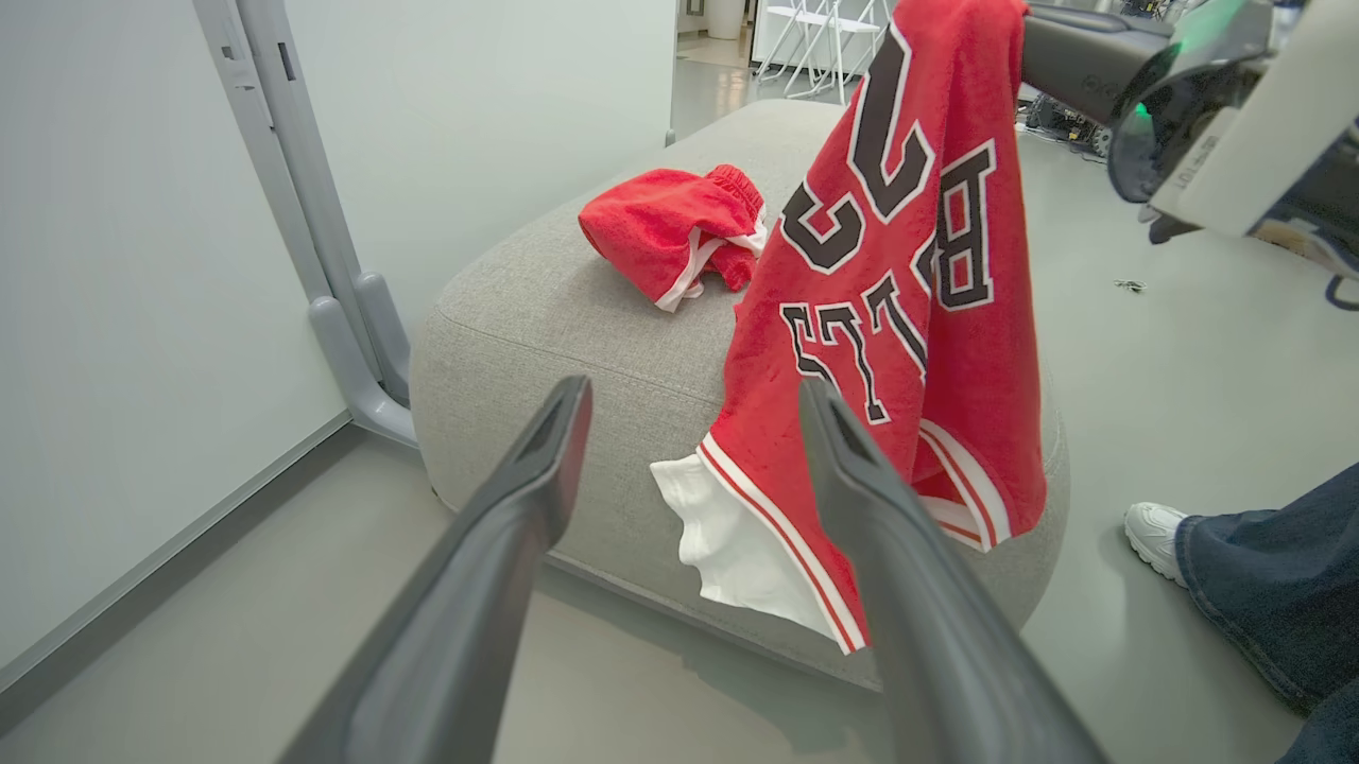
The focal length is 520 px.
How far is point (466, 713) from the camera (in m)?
0.06
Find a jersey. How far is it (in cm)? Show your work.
Position in the image: (904, 318)
Edge pixels: (763, 248), (1041, 389)
Size in the image = √((1041 - 763)² + (389 - 248)²) = 312 px
True size ≈ 14.2 cm
Depth = focal length × true size / size in the image = 520 × 14.2 / 312 = 23.7 cm
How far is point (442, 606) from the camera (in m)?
0.06
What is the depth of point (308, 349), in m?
0.61
